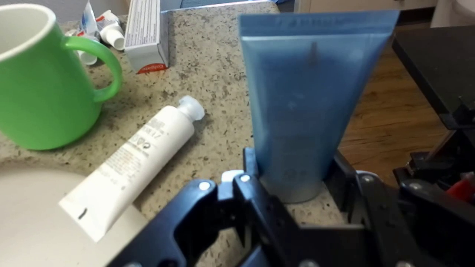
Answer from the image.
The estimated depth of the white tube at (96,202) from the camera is 17 centimeters.
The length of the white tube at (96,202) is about 11 centimeters.
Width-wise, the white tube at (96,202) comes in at 3 centimeters.
